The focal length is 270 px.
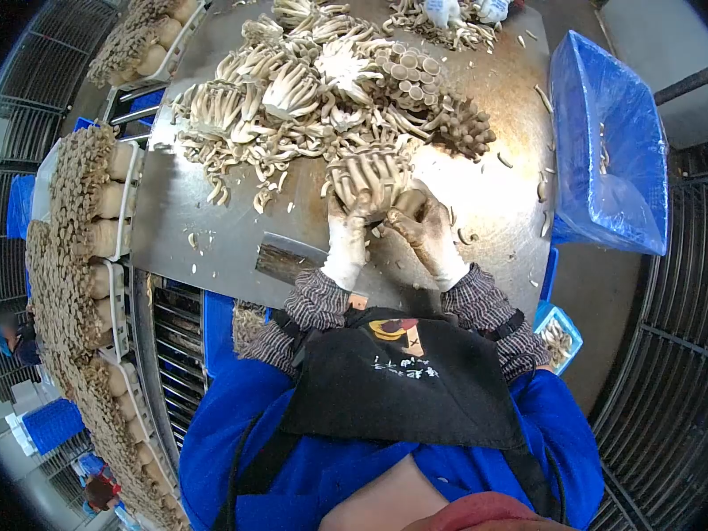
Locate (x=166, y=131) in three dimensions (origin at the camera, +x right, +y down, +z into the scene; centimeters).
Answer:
(-63.8, -45.0, 66.9)

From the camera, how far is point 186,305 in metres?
1.369

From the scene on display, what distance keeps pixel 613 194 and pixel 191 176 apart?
3.740 ft

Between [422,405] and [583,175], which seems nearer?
[422,405]

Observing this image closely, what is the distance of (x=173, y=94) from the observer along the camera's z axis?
65.6cm

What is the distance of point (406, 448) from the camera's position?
196 mm

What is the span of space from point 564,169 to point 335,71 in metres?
0.589

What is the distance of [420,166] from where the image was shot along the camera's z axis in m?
0.593

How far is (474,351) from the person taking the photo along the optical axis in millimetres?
335

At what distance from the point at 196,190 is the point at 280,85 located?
388mm

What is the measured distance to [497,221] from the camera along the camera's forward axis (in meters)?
0.579

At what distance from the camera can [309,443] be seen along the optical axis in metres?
0.206

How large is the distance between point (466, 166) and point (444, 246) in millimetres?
331

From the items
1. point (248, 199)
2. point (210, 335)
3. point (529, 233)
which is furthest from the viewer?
point (210, 335)

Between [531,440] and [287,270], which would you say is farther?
[287,270]

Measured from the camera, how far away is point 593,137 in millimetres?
379

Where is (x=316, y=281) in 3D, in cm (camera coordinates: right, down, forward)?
(-5.7, 2.4, 41.4)

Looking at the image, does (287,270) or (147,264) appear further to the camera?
(147,264)

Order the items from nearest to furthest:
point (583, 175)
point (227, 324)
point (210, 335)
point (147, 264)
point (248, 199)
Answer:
point (583, 175), point (248, 199), point (147, 264), point (210, 335), point (227, 324)

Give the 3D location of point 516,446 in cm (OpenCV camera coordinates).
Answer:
(15.0, 17.1, 17.8)

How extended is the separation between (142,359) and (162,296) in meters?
0.785

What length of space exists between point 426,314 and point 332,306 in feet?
0.959

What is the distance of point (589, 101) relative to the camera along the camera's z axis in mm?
373
